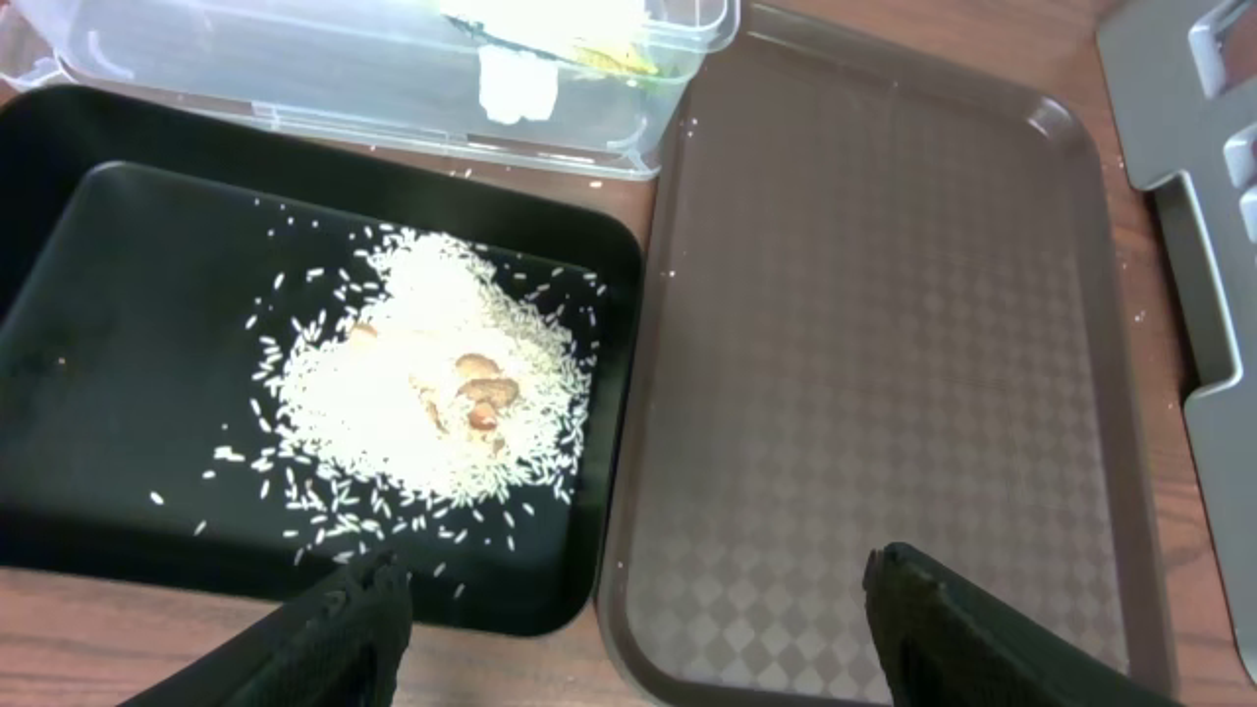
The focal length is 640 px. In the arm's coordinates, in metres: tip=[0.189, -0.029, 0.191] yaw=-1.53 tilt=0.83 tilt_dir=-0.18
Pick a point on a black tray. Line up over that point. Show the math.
Black tray: at (150, 189)
Spot straight below the gripper: (520, 584)
Gap right in the picture: about -0.184 m
Gap up in the picture: about 0.171 m
Picture right, in the arm's axes = (cos(yaw), sin(yaw)) = (cos(-1.53), sin(-1.53)) = (0.041, -0.999)
Picture up, in the arm's axes = (-sin(yaw), cos(yaw)) = (0.999, 0.041)
Move = gap right * picture right + gap up * picture up = -0.184 * (0.041, -0.999) + 0.171 * (0.999, 0.041) = (0.163, 0.191) m
Target = tip + move = (0.189, -0.029) + (0.163, 0.191) = (0.352, 0.162) m
Length of the move = sqrt(0.163^2 + 0.191^2) = 0.251 m
Already lined up (within 0.02 m)? 0.251 >= 0.02, so no
